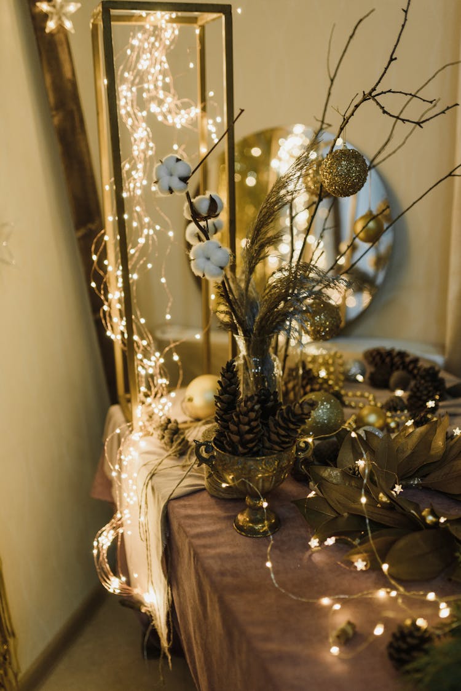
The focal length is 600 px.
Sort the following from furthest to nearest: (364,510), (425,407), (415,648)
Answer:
(425,407), (364,510), (415,648)

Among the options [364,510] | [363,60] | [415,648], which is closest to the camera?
[415,648]

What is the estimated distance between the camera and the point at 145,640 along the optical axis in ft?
4.96

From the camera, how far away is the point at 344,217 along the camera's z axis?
1.91 metres

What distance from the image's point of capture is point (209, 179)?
201 centimetres

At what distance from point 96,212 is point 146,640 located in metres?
1.23

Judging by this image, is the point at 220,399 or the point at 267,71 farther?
the point at 267,71

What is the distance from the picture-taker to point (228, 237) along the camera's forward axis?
1.60 metres

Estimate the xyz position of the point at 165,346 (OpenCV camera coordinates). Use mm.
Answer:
(-231, 3, 2129)

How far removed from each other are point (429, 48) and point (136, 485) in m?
1.53

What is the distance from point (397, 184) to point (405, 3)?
521 mm

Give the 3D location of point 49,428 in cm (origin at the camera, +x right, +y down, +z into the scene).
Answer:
(-51, 24, 169)

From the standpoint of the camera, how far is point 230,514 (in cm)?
112

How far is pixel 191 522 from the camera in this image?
111 centimetres

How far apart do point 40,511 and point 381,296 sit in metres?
1.27

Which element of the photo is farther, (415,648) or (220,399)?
(220,399)

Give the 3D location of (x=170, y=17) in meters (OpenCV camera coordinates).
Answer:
(-0.15, -0.81, 1.48)

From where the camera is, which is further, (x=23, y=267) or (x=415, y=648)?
(x=23, y=267)

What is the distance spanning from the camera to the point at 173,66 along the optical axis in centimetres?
196

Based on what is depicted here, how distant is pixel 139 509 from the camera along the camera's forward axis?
4.31ft

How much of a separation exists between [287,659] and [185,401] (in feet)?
2.75

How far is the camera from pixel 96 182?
200 cm

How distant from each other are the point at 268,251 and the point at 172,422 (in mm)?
505
